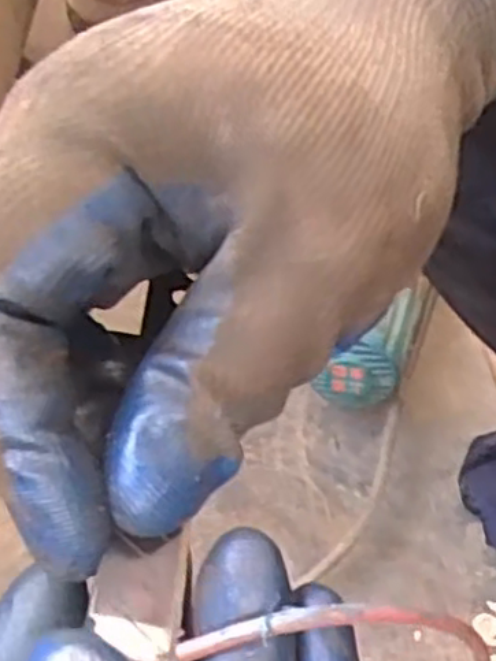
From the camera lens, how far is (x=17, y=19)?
76.3 cm

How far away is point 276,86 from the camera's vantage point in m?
0.17

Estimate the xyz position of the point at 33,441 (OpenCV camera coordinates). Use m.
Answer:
(-0.039, 0.020, 0.157)

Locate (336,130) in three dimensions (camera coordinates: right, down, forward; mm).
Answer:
(17, -38, 174)

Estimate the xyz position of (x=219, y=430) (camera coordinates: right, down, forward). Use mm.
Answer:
(-6, 20, 173)

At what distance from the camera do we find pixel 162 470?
0.551 feet

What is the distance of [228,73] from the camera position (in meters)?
0.17

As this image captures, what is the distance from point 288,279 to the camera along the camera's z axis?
0.17 metres

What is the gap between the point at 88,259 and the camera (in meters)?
0.16

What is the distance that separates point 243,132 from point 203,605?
0.09m

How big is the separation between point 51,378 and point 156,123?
5.1cm

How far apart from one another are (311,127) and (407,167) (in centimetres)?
2.5

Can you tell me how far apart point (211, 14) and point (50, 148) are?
1.67 inches

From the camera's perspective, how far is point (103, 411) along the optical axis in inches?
7.38

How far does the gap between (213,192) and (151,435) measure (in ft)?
0.16

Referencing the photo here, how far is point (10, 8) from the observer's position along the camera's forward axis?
0.76 m

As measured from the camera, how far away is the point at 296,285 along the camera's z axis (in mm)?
173
